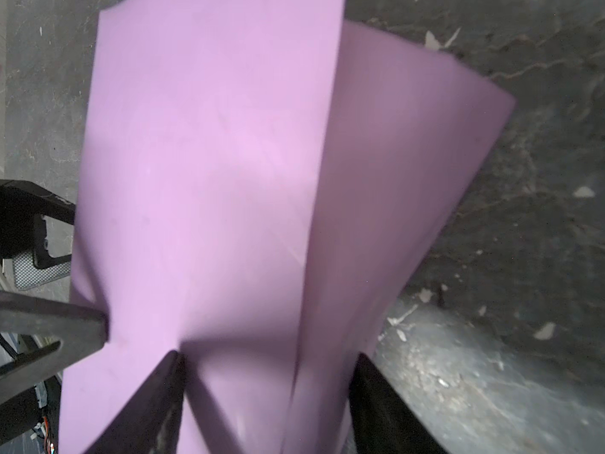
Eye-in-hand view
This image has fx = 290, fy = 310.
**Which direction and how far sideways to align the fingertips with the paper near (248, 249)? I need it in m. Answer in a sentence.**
Compared with the fingertips, the paper sits off to the side by 0.004 meters left.

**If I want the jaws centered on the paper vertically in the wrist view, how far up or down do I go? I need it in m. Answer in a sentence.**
The gripper's vertical error to the paper, expressed in its own frame, is 0.049 meters up.

